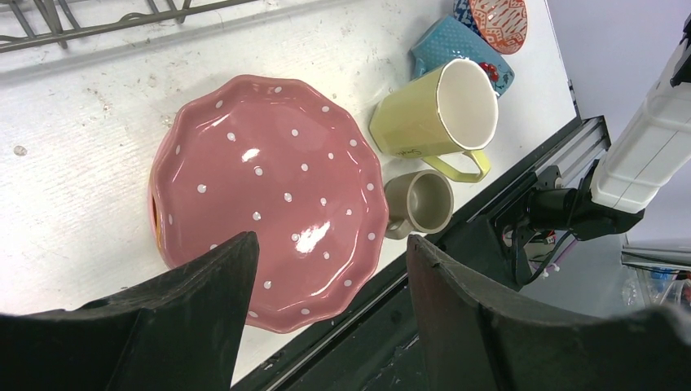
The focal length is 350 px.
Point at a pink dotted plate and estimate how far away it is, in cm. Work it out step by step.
Pixel: (269, 179)
Edge pixels: (172, 127), (373, 273)
Span in pixels = sqrt((373 - 172)^2 + (273 - 127)^2) = 248 px
Real span ≈ 19.5 cm
Depth = focal length * real span / span in pixels = 350 * 19.5 / 248 = 27.5 cm
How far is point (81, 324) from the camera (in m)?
0.051
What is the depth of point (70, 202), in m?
0.250
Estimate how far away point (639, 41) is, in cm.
58.7
